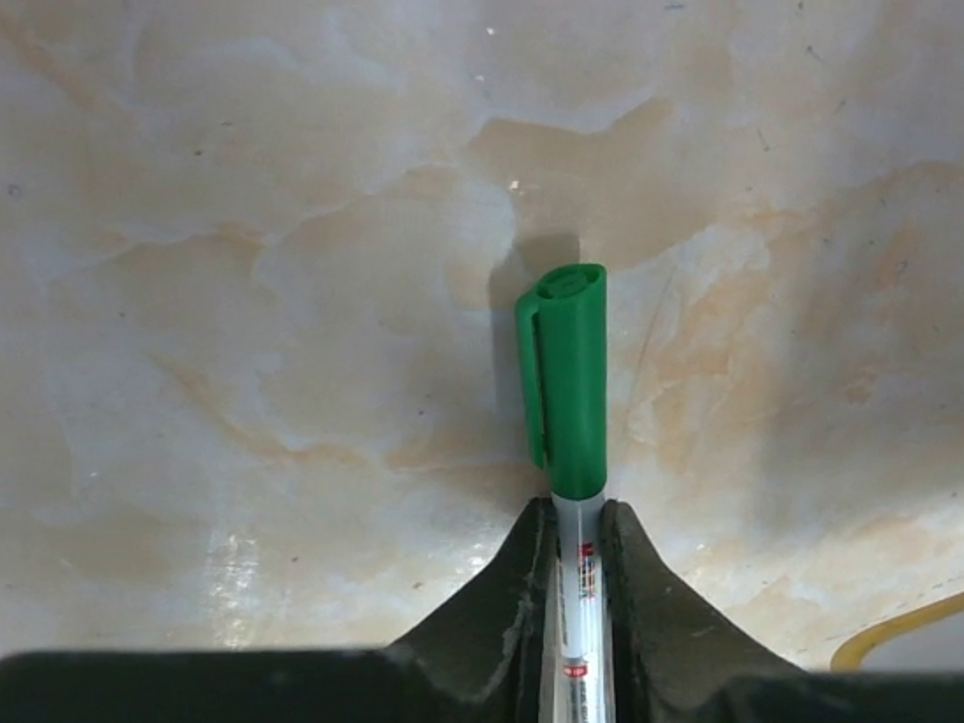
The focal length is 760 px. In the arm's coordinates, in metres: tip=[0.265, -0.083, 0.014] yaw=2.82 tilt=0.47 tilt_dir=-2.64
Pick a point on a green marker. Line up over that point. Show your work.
Green marker: at (560, 308)
Spot straight below the gripper: (580, 520)
Error right in the picture ≈ -0.005 m
Error up in the picture ≈ 0.048 m
Picture right, in the arm's axes = (cos(yaw), sin(yaw)) = (cos(2.82), sin(2.82)) = (-0.949, 0.316)
Picture up, in the arm's axes = (-sin(yaw), cos(yaw)) = (-0.316, -0.949)
Move = error right * picture right + error up * picture up = -0.005 * (-0.949, 0.316) + 0.048 * (-0.316, -0.949) = (-0.010, -0.047) m
Target = tip + move = (0.265, -0.083) + (-0.010, -0.047) = (0.255, -0.130) m
Length of the move = sqrt((-0.010)^2 + (-0.047)^2) = 0.048 m
Lined up to begin with (within 0.02 m)? 0.048 >= 0.02, so no
